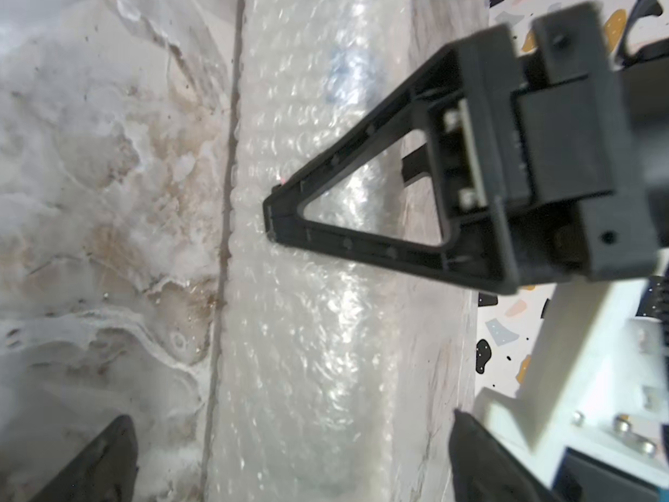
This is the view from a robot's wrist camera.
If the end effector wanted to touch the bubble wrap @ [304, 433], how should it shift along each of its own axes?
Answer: right by 0.1 in; down by 1.3 in; forward by 1.0 in
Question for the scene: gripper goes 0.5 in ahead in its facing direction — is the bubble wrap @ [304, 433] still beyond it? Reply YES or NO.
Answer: YES
